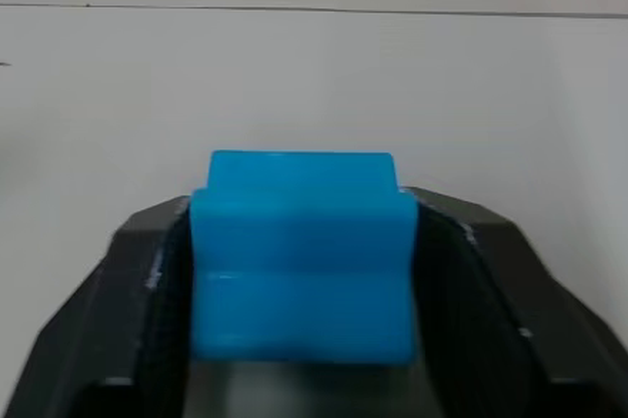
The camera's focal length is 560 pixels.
For a two-finger grasp, how wide is the blue block?
Answer: Roughly 31 mm.
What's the depth of the blue block in this frame?
Answer: Its depth is about 81 mm.
